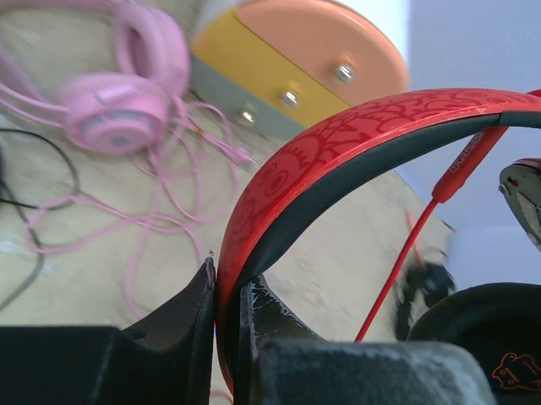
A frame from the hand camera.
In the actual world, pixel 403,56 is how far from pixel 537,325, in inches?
Around 10.8 in.

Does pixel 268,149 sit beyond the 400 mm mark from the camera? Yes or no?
yes

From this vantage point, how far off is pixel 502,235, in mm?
Around 896 mm.

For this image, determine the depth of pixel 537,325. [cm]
Depth: 16.6 cm.

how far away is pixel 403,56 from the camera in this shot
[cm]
Maybe 35.7 cm.

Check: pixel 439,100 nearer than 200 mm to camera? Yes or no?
yes

